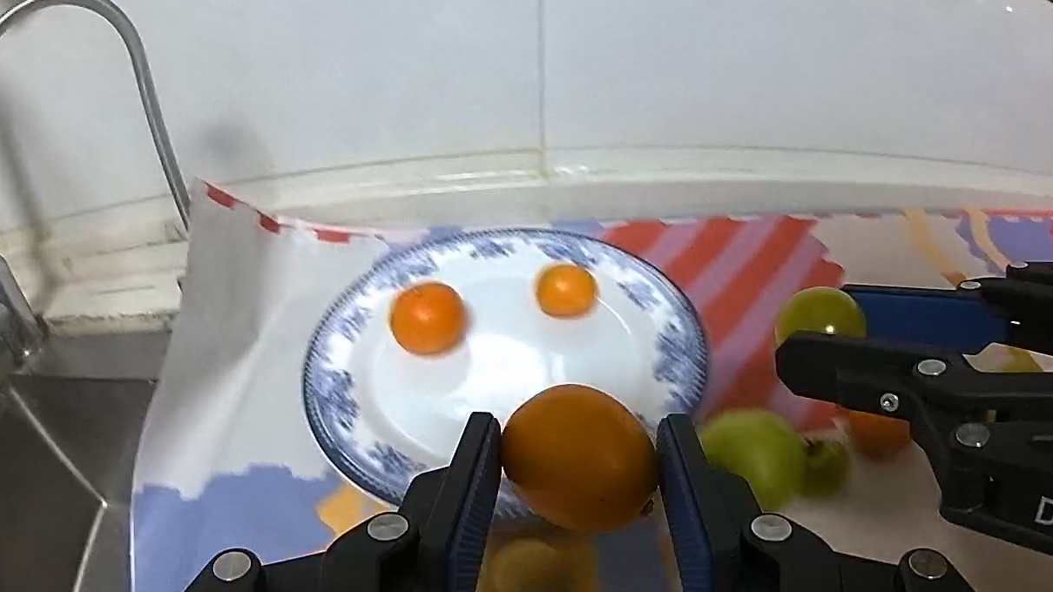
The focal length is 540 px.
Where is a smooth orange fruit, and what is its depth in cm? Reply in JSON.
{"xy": [577, 456], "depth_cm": 10.7}
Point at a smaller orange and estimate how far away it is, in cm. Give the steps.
Pixel: (567, 292)
Edges: (536, 290), (597, 290)
Apparent size = 597 - 536 = 61 px
Physical size ~ 3.5 cm
Distance from the camera = focal length * physical size / apparent size = 540 * 3.5 / 61 = 31.0 cm
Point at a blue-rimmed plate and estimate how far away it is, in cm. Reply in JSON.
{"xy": [388, 413], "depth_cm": 25.2}
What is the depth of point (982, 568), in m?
0.174
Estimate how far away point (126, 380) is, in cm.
28.1
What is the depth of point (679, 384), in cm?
26.1
